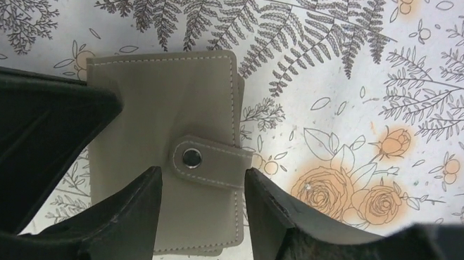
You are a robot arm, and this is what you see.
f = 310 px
Input: how far to the card holder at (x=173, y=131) from the fingertips
Output: roughly 2.6 centimeters
Input: how far to the snap strap from the fingertips
Output: roughly 0.7 centimeters
Input: how far to the round metal snap from the fingertips
Output: roughly 1.1 centimeters
